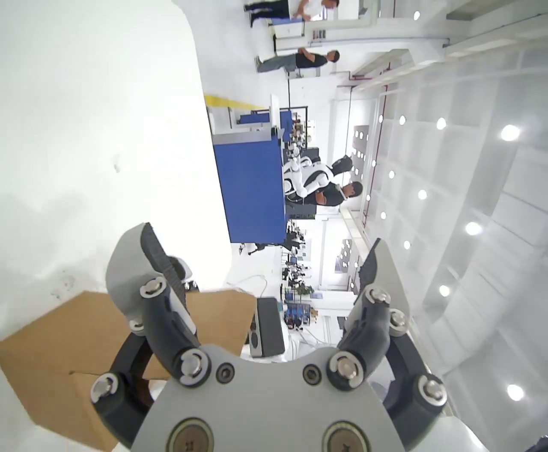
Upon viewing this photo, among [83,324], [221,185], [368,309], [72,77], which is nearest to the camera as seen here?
[368,309]

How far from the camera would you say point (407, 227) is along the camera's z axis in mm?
5630

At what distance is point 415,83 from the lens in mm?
4872

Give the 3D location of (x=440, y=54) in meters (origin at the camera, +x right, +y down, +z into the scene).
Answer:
(3.556, -3.623, 3.759)

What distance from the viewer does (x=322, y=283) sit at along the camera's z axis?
6965 millimetres

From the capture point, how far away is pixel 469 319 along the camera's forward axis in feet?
13.81

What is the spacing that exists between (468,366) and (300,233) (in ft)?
16.94

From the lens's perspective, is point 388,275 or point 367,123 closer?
point 388,275

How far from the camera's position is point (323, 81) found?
19.317ft

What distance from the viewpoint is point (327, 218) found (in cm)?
684.2

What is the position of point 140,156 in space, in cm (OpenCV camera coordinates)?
(-16.9, -9.9, 26.7)

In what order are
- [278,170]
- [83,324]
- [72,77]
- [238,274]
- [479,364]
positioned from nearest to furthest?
[83,324] < [72,77] < [278,170] < [238,274] < [479,364]

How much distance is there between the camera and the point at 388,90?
576.6 centimetres

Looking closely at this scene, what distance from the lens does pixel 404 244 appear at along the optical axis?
5844 mm

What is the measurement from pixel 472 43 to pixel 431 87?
1.34 metres

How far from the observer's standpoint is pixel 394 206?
6.05 meters

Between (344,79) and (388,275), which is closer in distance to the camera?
(388,275)

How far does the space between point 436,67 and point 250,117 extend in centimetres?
482.5

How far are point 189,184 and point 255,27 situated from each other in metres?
5.01

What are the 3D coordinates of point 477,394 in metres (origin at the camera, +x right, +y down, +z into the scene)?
(4.164, 3.211, 3.506)

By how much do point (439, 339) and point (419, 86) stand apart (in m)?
6.34

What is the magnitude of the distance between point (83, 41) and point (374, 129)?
748.0cm

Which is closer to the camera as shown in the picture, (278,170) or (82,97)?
(82,97)
